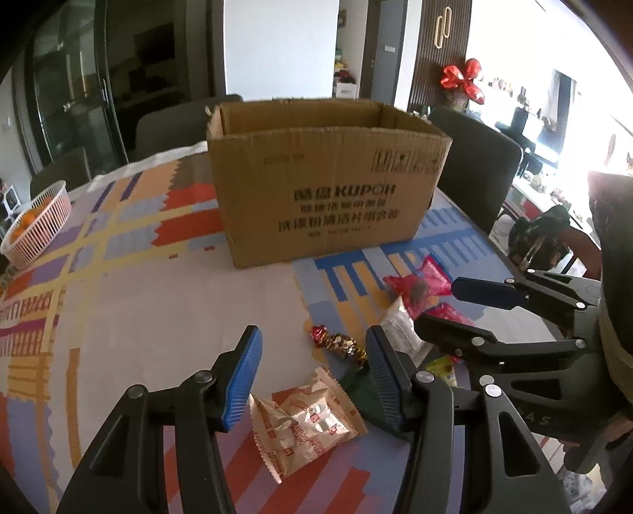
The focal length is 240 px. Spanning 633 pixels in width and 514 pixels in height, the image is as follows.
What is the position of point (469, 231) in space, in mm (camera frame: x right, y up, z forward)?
(252, 61, 333)

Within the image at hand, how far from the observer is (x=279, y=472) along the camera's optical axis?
0.385 feet

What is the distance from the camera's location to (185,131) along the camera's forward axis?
1.884 feet

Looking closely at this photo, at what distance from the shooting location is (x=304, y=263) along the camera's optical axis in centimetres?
27.3

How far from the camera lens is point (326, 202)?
0.22 metres

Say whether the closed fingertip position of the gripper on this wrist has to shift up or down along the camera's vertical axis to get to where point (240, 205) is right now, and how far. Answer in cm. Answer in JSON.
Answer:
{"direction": "up", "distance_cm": 8.9}

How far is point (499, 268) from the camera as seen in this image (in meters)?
0.28

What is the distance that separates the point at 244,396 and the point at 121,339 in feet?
0.69

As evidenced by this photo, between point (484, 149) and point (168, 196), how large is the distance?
0.82 m

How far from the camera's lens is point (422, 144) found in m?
0.19

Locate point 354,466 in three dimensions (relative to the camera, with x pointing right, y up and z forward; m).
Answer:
(0.031, -0.153, 0.140)

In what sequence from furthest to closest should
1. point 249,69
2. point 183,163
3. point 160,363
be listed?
1. point 249,69
2. point 183,163
3. point 160,363

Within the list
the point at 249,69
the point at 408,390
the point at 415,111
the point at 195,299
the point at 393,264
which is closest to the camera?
the point at 408,390

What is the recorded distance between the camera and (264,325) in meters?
0.22

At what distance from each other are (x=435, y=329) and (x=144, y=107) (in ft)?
11.75

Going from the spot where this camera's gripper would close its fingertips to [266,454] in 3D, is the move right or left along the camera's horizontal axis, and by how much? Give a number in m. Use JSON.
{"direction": "left", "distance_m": 0.030}

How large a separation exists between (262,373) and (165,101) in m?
3.40

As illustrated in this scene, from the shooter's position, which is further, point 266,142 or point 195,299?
point 195,299

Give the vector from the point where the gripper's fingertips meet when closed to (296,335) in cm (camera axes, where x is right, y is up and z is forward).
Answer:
(-1.6, -2.6, 8.5)

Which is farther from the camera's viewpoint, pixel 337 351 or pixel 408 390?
pixel 337 351

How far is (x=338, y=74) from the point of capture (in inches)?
106.72

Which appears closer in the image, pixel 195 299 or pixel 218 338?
pixel 218 338

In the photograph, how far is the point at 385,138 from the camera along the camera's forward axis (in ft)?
0.58

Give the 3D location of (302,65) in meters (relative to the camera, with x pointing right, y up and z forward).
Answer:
(-0.058, 1.095, 0.964)

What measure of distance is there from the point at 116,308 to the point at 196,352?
0.427 feet

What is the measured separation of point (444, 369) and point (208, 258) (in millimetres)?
278

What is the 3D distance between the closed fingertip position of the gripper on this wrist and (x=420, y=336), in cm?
6.7
